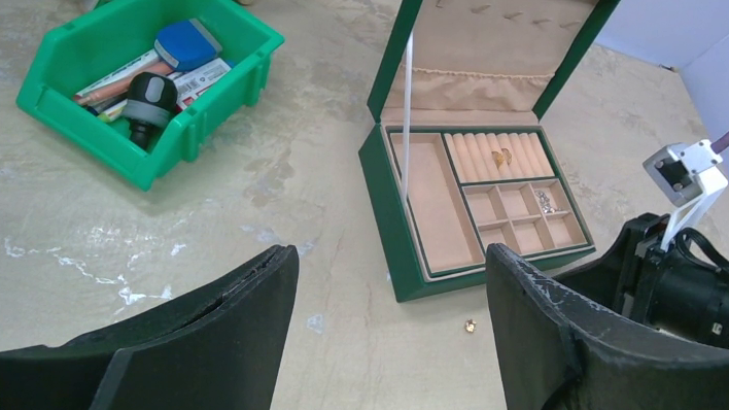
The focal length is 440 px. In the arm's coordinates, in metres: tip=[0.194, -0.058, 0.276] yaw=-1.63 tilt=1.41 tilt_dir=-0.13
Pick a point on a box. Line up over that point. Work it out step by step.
Box: at (107, 36)
Going straight down, the gripper lands at: (270, 371)
Offset right in the image ≈ -0.186 m
Offset up in the image ≈ 0.244 m
Image right, in the arm's axes = (cos(yaw), sin(yaw)) = (cos(-1.63), sin(-1.63)) = (-0.059, -0.998)
Image up, in the arm's axes = (-sin(yaw), cos(yaw)) = (0.998, -0.059)
Move = offset right × image right + offset up × image up = -0.186 × (-0.059, -0.998) + 0.244 × (0.998, -0.059) = (0.254, 0.171) m
Target = tip + move = (0.194, -0.058) + (0.254, 0.171) = (0.448, 0.113) m
Length of the move = √(0.254² + 0.171²) = 0.306 m
Already lined up (within 0.02 m)? 0.306 ≥ 0.02, so no
